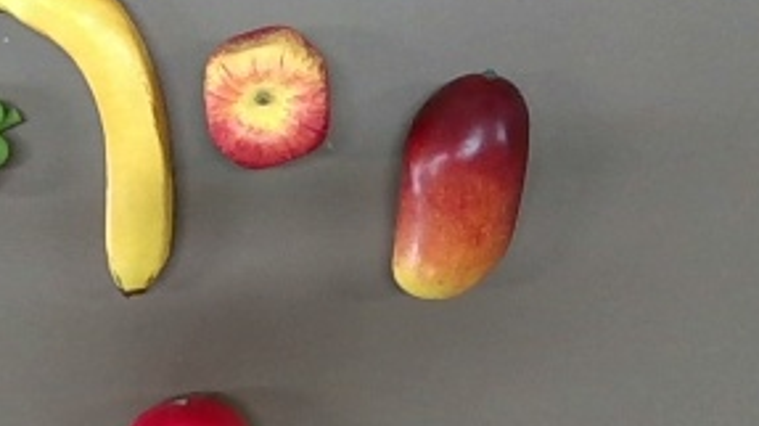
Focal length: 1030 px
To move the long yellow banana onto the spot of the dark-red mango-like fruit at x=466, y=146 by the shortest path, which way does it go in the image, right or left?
Right

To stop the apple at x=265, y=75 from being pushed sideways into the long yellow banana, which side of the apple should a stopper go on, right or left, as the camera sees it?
Left

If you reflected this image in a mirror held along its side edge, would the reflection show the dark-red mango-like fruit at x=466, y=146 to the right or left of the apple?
Left

